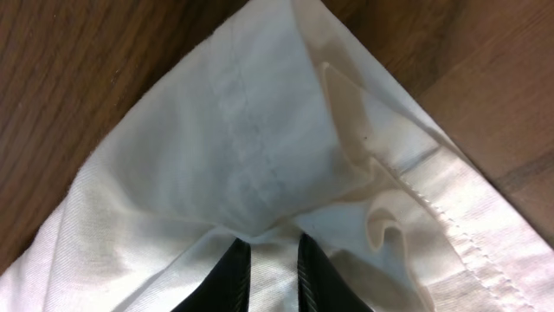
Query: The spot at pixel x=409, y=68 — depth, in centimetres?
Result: Roughly 7.5 cm.
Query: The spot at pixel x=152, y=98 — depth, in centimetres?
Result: Roughly 8.6 cm.
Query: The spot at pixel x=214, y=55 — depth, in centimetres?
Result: Roughly 7.9 cm.
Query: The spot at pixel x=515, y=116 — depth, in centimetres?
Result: Roughly 7.4 cm.
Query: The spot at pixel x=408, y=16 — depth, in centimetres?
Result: Roughly 7.1 cm.
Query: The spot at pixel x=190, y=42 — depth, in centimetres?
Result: Roughly 8.5 cm.
